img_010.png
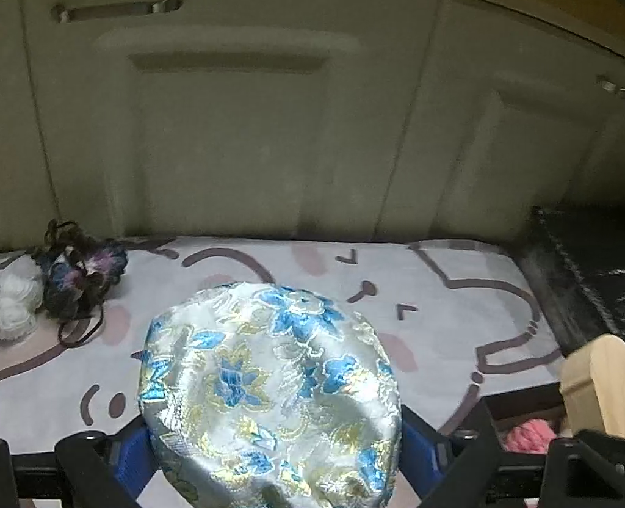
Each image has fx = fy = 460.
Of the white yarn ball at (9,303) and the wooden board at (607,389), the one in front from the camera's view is the wooden board.
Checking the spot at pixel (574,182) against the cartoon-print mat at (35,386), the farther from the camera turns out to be the spot at pixel (574,182).
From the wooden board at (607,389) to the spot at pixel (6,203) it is 51.8 centimeters.
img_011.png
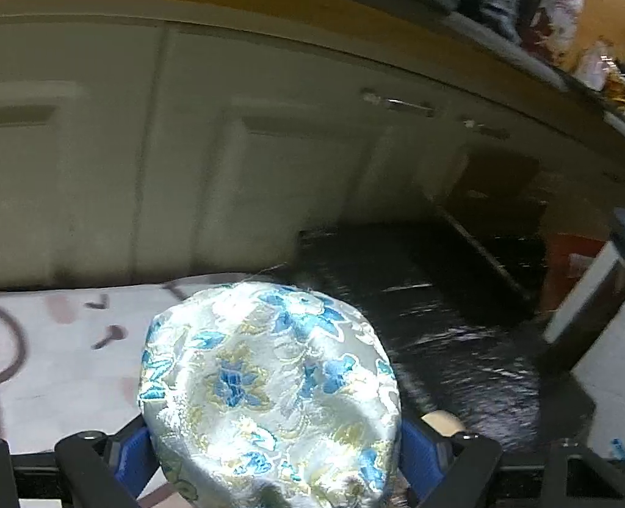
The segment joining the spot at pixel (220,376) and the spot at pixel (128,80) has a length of 32.9 centimeters.
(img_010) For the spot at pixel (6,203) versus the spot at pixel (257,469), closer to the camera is the spot at pixel (257,469).
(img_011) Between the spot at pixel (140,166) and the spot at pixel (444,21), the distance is 34.2 centimeters.
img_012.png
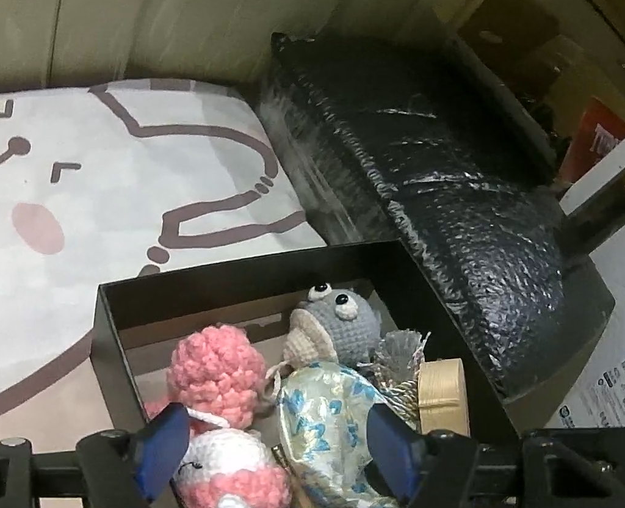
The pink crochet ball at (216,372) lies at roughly 19.5 centimeters from the camera.
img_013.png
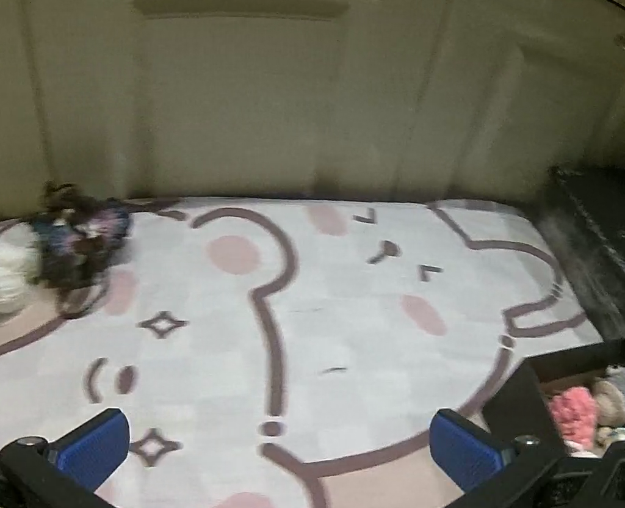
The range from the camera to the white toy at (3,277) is 30.4 centimeters.
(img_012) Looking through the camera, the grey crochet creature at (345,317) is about 25.5 centimeters away.
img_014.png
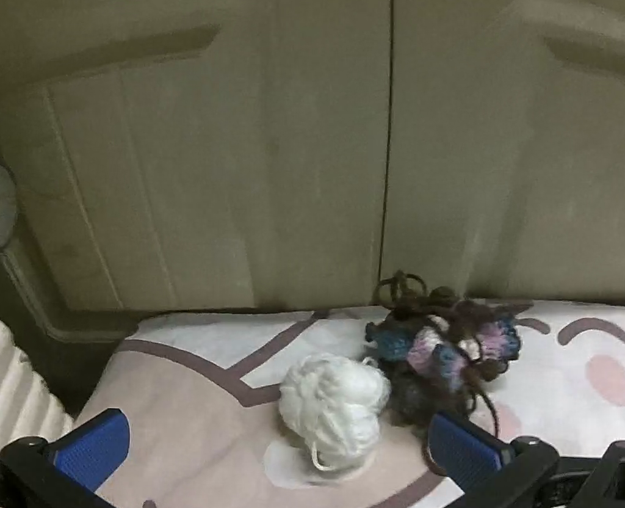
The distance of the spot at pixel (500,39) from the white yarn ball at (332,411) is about 22.1 centimeters.
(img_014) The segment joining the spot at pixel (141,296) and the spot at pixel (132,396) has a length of 8.3 centimeters.
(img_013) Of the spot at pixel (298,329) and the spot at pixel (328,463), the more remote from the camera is the spot at pixel (298,329).
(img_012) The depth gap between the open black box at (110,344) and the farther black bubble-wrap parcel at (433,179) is 16.5 centimeters.
